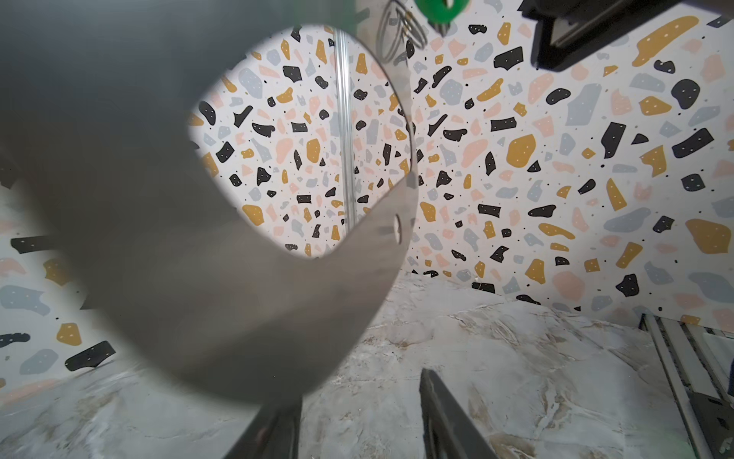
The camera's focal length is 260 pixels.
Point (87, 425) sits 32.9 centimeters from the camera.
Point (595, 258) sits 53.1 centimeters from the camera.
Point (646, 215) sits 47.1 centimeters from the camera.
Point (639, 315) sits 50.8 centimeters from the camera.
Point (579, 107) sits 49.0 centimeters from the camera.
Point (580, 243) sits 54.0 centimeters from the camera.
